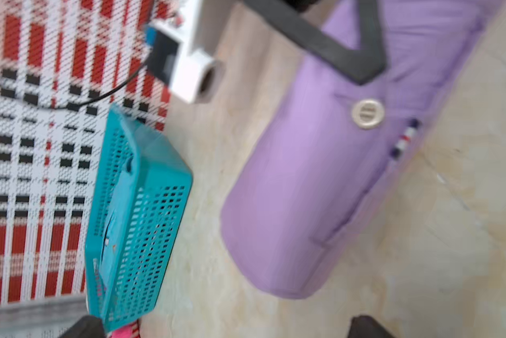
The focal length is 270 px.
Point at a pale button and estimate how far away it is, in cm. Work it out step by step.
Position in the image: (367, 113)
Opposite edges: (359, 101), (377, 125)
Span in pixels = sqrt((377 - 359)^2 + (125 - 101)^2) = 30 px
Actual span ≈ 1.5 cm
Distance = focal length * actual span / span in pixels = 270 * 1.5 / 30 = 13.5 cm
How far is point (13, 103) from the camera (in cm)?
48.7
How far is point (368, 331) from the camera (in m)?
0.085
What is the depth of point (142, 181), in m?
0.374
